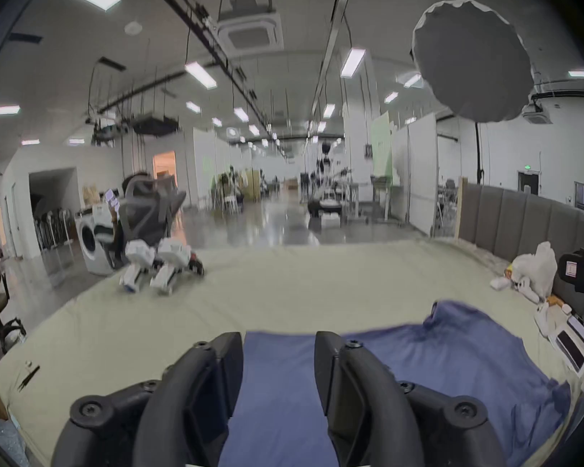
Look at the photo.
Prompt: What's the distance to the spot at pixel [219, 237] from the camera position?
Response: 339.6 cm

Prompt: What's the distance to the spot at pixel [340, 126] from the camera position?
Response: 670.2 cm

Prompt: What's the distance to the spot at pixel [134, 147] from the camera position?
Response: 536.8 cm

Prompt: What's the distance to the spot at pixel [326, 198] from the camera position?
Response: 453.8 cm

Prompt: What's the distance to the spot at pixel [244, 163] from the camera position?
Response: 703.5 cm

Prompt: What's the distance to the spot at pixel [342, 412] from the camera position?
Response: 6.2 cm

